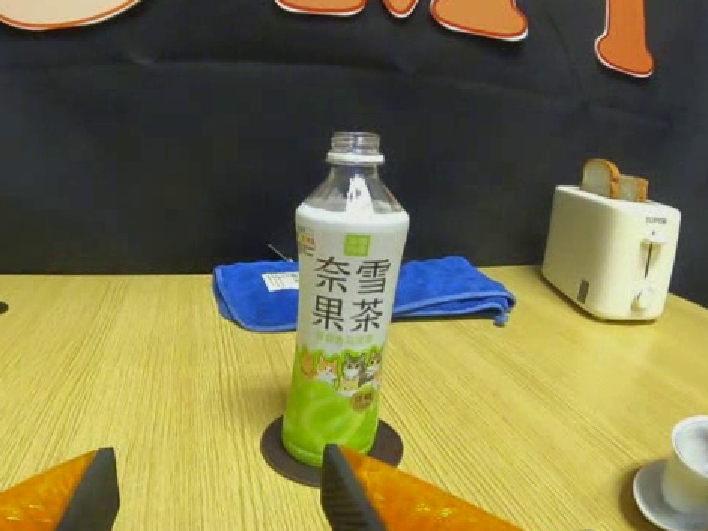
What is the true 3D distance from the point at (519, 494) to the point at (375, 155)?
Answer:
around 10.4 inches
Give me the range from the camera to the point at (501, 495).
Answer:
around 11.1 inches
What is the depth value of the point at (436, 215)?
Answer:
around 30.6 inches
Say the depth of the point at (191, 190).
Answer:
around 25.9 inches
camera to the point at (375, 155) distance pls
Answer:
around 10.4 inches
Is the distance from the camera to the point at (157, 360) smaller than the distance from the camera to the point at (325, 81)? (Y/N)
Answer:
Y
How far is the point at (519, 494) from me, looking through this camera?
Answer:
around 11.1 inches
